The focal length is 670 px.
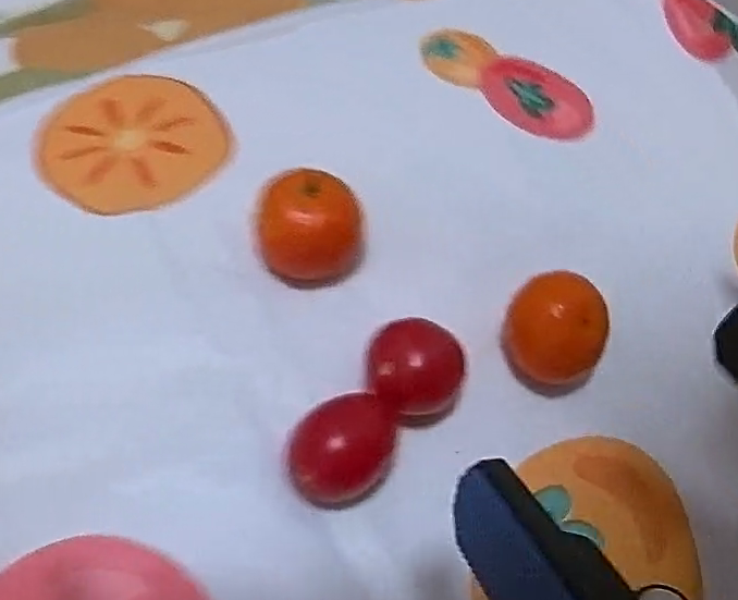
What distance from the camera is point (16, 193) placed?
0.238 m

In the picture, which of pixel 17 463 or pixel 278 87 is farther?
pixel 278 87

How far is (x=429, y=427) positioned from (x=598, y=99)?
20.7cm

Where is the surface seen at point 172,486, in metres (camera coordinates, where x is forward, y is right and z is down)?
(0.188, -0.057, 0.056)

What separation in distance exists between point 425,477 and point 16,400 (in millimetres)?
133

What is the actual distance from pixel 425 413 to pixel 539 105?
0.182 m

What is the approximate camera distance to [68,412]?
0.194 meters

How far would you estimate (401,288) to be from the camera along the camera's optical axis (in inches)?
9.52

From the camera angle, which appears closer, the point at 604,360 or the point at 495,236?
the point at 604,360

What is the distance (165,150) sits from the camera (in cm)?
26.1

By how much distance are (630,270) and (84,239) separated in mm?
218

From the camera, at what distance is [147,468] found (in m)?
0.190

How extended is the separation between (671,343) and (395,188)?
12.8 centimetres

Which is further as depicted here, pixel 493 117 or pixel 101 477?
pixel 493 117

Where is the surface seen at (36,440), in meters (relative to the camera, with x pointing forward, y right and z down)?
(0.187, -0.101, 0.045)

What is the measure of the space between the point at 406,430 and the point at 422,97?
163 millimetres

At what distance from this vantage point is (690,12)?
0.364m

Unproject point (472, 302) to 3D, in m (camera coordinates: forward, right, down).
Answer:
(0.243, 0.038, 0.001)

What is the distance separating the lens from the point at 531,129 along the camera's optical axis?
0.990ft

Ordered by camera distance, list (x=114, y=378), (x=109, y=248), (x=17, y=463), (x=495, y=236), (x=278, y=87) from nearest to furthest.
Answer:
(x=17, y=463), (x=114, y=378), (x=109, y=248), (x=495, y=236), (x=278, y=87)

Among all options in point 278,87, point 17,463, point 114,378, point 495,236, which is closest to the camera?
point 17,463

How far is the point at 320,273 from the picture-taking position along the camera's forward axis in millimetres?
228

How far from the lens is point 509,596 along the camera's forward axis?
0.099 m
